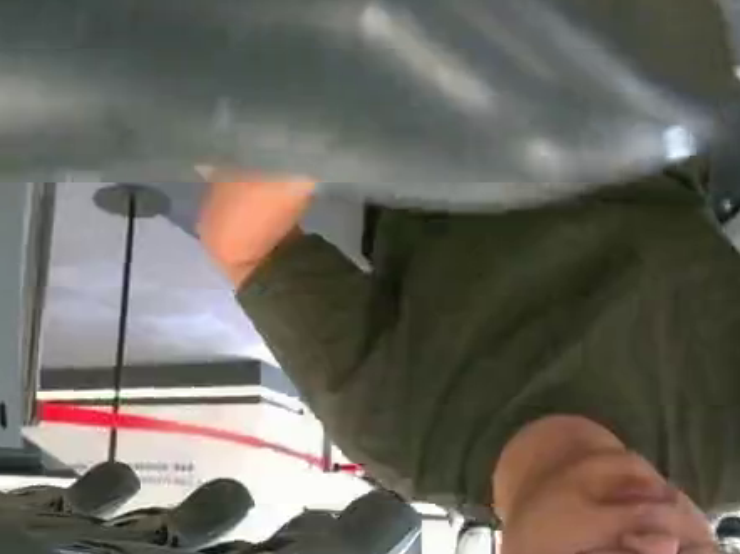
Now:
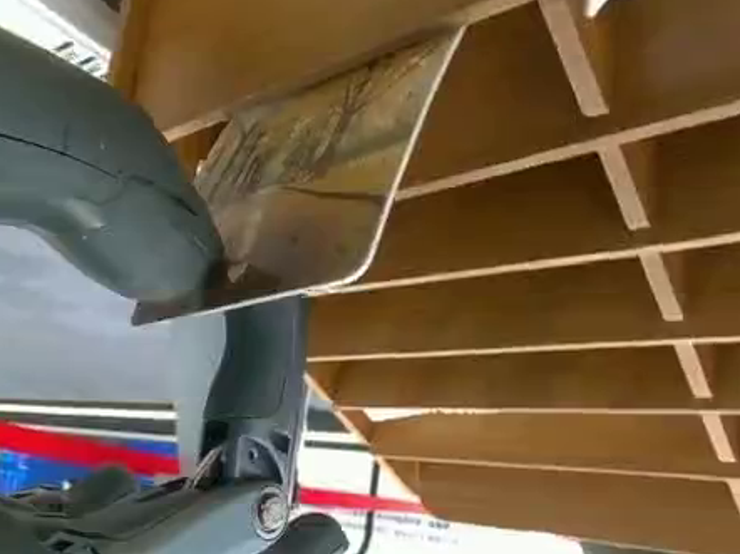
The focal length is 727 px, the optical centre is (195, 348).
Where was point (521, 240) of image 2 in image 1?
out of view
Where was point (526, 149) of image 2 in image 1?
out of view
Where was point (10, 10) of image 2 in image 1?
out of view
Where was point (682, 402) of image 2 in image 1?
out of view
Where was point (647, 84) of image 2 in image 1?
out of view
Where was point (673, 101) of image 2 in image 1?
out of view
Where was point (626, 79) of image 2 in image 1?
out of view
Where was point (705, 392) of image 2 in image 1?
out of view
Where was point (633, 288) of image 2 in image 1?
out of view
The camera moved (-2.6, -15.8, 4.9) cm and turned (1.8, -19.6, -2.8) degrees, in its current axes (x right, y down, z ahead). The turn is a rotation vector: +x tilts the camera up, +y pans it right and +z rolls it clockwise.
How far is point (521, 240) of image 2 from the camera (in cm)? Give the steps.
Match in image 1: out of view, so can't triangulate
Estimated depth ≈ 15.1 cm
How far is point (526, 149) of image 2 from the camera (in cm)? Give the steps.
Match in image 1: out of view, so can't triangulate
Estimated depth ≈ 13.0 cm
